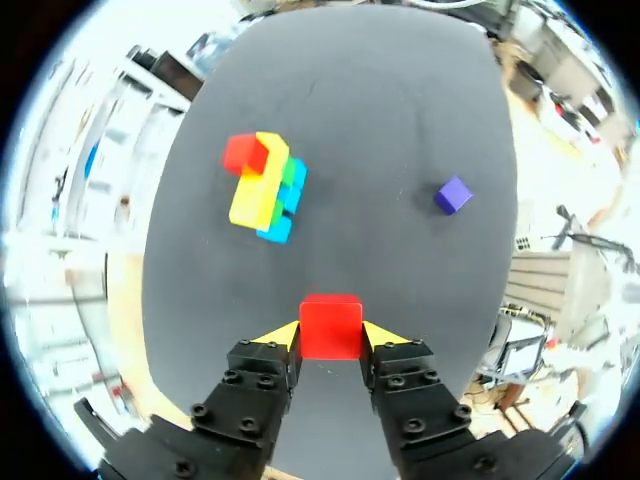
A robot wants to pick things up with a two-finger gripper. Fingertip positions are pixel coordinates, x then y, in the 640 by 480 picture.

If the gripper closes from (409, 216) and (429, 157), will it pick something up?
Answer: No

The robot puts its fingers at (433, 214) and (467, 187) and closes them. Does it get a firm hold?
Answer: Yes

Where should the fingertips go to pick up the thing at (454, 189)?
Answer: [[425, 206], [472, 190]]

